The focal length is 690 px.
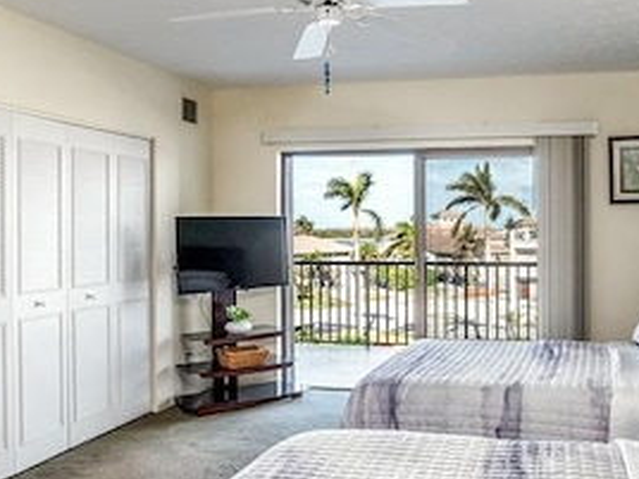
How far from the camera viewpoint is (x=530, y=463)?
6.53ft

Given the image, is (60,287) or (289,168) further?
(289,168)

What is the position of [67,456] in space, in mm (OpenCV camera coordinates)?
(-1447, 1272, 4184)

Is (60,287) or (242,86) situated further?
(242,86)

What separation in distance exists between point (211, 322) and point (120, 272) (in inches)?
32.7

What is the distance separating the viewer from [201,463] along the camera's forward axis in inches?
156

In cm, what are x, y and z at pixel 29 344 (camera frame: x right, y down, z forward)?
(-160, 59, 403)

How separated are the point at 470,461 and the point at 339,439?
460 mm

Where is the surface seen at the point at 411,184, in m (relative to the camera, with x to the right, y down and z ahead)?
(0.77, -0.44, 5.50)

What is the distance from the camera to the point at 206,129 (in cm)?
574

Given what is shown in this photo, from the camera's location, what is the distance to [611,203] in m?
4.86

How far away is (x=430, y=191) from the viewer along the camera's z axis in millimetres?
5467

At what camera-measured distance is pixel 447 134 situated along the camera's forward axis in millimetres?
5147

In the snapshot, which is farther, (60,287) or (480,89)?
(480,89)

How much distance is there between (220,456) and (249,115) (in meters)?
2.82

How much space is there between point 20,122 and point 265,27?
1440 mm

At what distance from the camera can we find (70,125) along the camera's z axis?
170 inches

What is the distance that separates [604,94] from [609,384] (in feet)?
8.64

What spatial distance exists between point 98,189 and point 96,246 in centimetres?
37

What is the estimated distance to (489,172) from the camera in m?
5.39

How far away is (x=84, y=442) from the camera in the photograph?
4.43 meters
